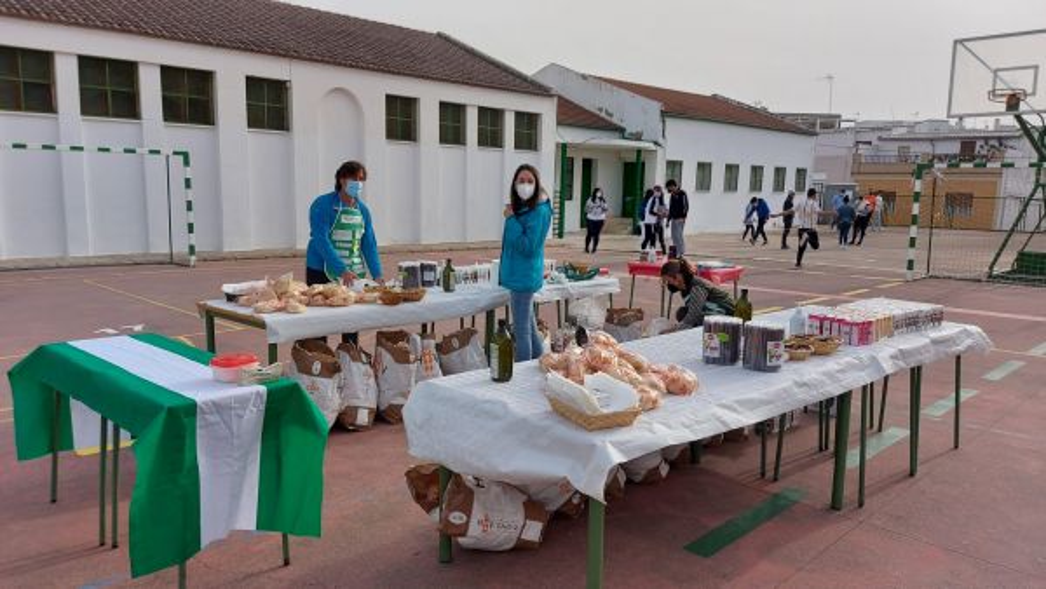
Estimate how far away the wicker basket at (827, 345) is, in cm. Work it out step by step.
Edges: (811, 345), (840, 345)
Physical size ≈ 15.0 cm
Size in the image = 840 − 811 = 29 px
Focal length ≈ 750 px
Distance from the camera = focal length × physical size / size in the image = 750 × 15.0 / 29 = 387.9 cm
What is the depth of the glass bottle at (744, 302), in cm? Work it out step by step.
Edges: (744, 288), (744, 321)
Physical size ≈ 18.8 cm
Size in the image = 321 − 288 = 33 px
Distance from the camera = focal length × physical size / size in the image = 750 × 18.8 / 33 = 427.3 cm
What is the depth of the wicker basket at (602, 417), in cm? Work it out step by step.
Edges: (549, 402), (641, 413)
Physical size ≈ 33.8 cm
Size in the image = √((641 − 549)² + (413 − 402)²) = 93 px
Distance from the camera = focal length × physical size / size in the image = 750 × 33.8 / 93 = 272.6 cm
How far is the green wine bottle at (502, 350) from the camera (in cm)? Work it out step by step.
Edges: (501, 319), (501, 382)
Physical size ≈ 27.6 cm
Size in the image = 382 − 319 = 63 px
Distance from the camera = focal length × physical size / size in the image = 750 × 27.6 / 63 = 328.6 cm
